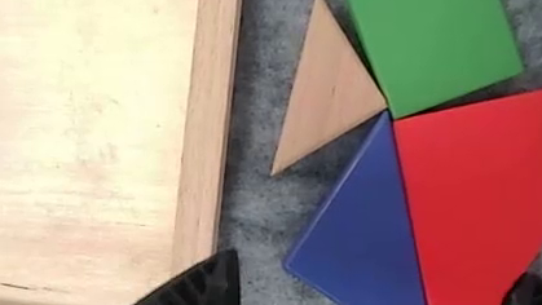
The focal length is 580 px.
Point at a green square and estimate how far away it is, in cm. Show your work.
Location: (431, 22)
Edges: (368, 56), (501, 5)
Size in pixels = √((501 − 368)² + (56 − 5)²) = 142 px
Physical size ≈ 3.5 cm
Distance = focal length × physical size ÷ size in pixels = 580 × 3.5 ÷ 142 = 14.3 cm
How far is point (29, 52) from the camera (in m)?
0.161
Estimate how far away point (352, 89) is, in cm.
15.0
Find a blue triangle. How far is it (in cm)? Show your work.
Location: (353, 252)
Edges: (285, 263), (412, 238)
Size in pixels = √((412 − 285)² + (263 − 238)²) = 129 px
Physical size ≈ 3.3 cm
Distance = focal length × physical size ÷ size in pixels = 580 × 3.3 ÷ 129 = 14.8 cm
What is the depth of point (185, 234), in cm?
15.3
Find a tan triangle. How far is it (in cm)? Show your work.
Location: (336, 94)
Edges: (294, 83), (384, 106)
Size in pixels = √((384 − 294)² + (106 − 83)²) = 93 px
Physical size ≈ 2.4 cm
Distance = focal length × physical size ÷ size in pixels = 580 × 2.4 ÷ 93 = 15.0 cm
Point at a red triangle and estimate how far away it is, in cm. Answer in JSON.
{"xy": [494, 171], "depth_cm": 14.8}
